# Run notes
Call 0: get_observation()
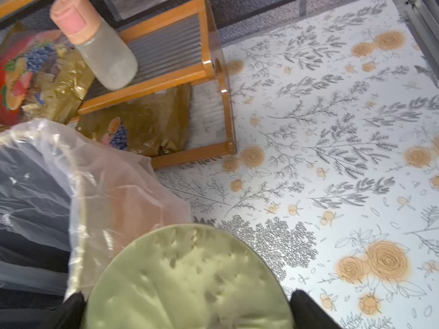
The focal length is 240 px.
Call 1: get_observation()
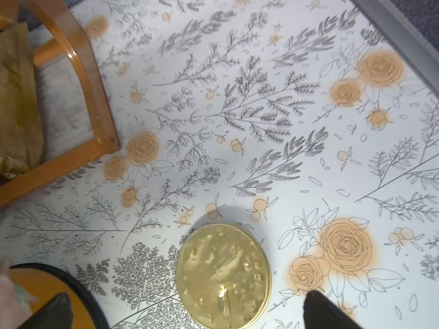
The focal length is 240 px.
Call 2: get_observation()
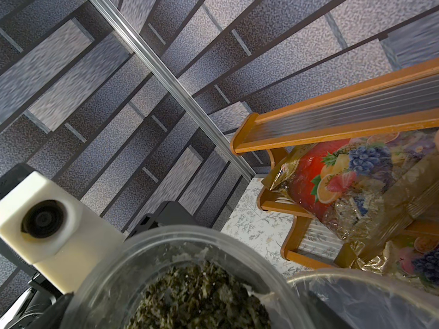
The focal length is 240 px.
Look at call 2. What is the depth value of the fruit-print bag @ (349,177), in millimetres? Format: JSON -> {"estimate_mm": 398}
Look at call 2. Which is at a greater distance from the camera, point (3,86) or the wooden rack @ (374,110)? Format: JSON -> {"estimate": "point (3,86)"}
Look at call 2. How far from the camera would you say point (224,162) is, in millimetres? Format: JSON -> {"estimate_mm": 981}
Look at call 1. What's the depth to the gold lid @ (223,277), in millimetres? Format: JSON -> {"estimate_mm": 218}
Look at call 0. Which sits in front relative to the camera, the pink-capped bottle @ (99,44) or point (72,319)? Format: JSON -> {"estimate": "point (72,319)"}
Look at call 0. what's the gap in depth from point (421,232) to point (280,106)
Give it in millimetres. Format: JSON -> {"estimate_mm": 118}
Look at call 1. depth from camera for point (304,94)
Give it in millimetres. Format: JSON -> {"estimate_mm": 272}
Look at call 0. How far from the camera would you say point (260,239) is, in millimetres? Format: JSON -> {"estimate_mm": 368}
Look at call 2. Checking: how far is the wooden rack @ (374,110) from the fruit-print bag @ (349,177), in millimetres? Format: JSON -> {"estimate_mm": 101}
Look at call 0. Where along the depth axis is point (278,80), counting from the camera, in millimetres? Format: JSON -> {"estimate_mm": 478}
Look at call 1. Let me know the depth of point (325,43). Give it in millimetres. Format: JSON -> {"estimate_mm": 288}
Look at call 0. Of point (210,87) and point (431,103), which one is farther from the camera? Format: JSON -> {"estimate": "point (210,87)"}
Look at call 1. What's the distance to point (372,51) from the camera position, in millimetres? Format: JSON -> {"estimate_mm": 280}
